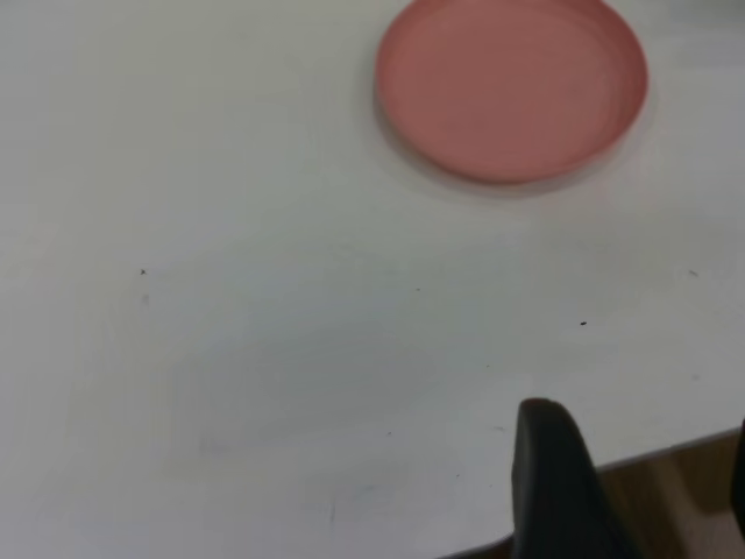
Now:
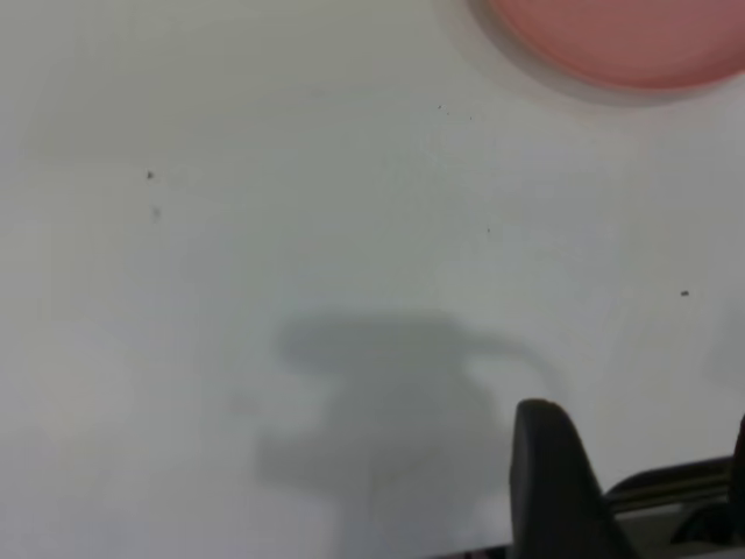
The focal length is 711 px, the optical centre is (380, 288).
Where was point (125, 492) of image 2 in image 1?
[97, 539]
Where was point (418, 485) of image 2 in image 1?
[374, 505]
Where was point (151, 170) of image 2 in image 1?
[143, 269]
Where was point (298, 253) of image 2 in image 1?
[261, 317]
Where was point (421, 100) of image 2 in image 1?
[356, 202]
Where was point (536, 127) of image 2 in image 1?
[445, 213]
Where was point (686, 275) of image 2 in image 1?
[581, 307]
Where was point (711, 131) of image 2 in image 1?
[580, 205]
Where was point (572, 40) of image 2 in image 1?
[464, 155]
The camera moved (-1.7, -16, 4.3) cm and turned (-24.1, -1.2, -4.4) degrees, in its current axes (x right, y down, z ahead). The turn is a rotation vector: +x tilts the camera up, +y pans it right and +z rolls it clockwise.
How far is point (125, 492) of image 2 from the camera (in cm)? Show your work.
In image 1: (97, 539)
Lens distortion: small
With the camera's turn undone = (97, 539) rotated by (24.1, 1.2, 4.4) degrees = (121, 209)
Shift in y = 209 - 492 = -283 px
Pixels from centre = 209 - 288 = -79 px
Depth = (focal length · move down - pixels from centre · move ahead) / shift = (711 · (-16) - (-79) · 4.3) / (-283) = (-11376 - (-339.7)) / (-283) = -11036.3 / (-283) = 39.0 cm
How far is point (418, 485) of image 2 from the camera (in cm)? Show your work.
In image 1: (374, 505)
Lens distortion: small
With the camera's turn undone = (374, 505) rotated by (24.1, 1.2, 4.4) degrees = (384, 199)
Shift in y = 199 - 485 = -286 px
Pixels from centre = 199 - 288 = -89 px
Depth = (focal length · move down - pixels from centre · move ahead) / shift = (711 · (-16) - (-89) · 4.3) / (-286) = (-11376 - (-382.7)) / (-286) = -10993.3 / (-286) = 38.4 cm
